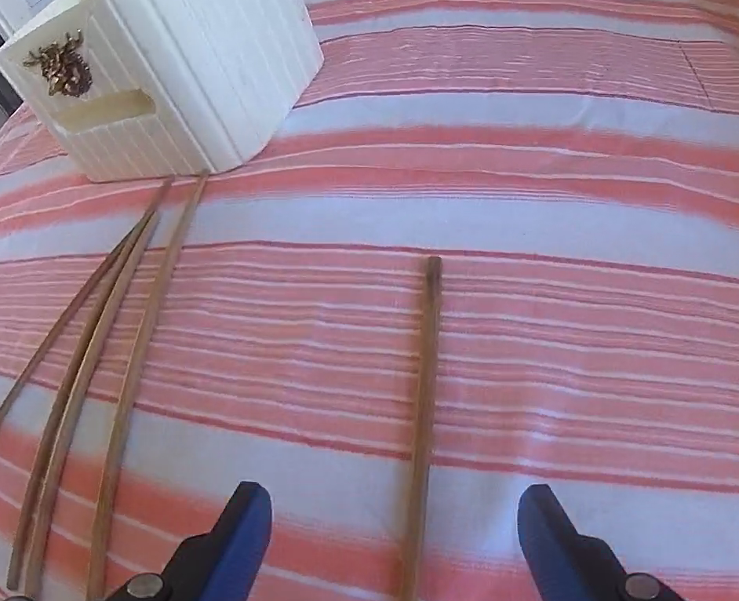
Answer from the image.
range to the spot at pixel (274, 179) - 9.1 in.
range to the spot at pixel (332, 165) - 8.9 in.
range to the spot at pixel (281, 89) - 9.9 in.
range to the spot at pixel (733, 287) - 5.7 in.
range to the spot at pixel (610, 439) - 5.2 in.
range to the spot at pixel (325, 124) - 9.8 in.
